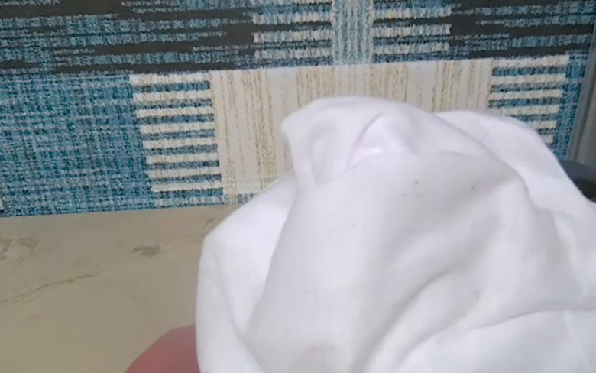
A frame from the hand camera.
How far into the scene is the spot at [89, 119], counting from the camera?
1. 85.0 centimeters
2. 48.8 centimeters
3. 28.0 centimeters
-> 2.
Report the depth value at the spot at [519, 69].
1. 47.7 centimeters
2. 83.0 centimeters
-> 1.
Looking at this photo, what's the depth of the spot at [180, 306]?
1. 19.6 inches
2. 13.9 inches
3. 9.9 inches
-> 2.
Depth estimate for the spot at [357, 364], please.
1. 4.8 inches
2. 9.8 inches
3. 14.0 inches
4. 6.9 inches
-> 4.
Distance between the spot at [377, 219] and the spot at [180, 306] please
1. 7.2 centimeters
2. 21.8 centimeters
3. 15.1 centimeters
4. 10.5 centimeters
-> 2.
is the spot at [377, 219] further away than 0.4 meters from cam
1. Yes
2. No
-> 2.
